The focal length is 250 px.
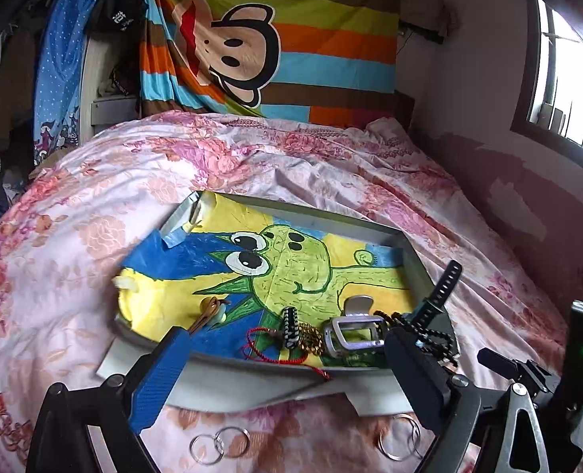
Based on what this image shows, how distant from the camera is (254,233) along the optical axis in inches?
13.92

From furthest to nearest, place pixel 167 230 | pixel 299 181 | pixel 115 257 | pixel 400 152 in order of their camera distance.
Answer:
pixel 400 152 > pixel 299 181 > pixel 167 230 > pixel 115 257

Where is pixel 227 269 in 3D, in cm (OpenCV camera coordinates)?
(-7.6, 3.9, 28.5)

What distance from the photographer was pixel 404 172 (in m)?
0.998

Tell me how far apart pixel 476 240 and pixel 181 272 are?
2.559ft

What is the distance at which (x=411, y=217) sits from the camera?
606 mm

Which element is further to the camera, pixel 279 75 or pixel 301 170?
pixel 279 75

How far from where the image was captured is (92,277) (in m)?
0.202

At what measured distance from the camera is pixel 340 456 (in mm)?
136

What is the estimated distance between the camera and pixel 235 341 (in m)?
0.208

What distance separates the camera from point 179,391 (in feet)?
0.524

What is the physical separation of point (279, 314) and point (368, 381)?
114 mm

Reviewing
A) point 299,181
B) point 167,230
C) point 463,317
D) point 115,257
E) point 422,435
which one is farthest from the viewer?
point 299,181

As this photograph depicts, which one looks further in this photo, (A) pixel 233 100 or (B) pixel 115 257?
(A) pixel 233 100

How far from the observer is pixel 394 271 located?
0.347 m

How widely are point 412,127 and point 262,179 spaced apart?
150.9 centimetres

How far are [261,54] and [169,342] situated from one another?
4.875 ft

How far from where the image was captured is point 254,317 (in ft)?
0.778

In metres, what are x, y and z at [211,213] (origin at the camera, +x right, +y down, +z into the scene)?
(-0.118, -0.036, 0.352)

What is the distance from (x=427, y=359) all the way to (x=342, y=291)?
0.219m

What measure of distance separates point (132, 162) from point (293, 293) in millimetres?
379

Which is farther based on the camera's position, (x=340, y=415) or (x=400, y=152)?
(x=400, y=152)

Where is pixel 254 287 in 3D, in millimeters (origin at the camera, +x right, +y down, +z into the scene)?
(-41, 57, 270)
